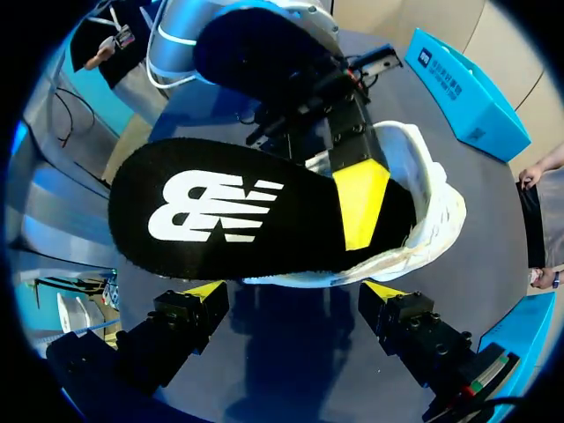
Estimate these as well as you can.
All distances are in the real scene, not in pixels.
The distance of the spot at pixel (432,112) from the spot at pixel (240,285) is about 48.7 cm.
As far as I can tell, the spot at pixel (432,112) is 27.6 cm from the camera.
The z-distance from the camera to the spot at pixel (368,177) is 7.7 cm.
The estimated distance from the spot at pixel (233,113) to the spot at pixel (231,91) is 7.5 cm.
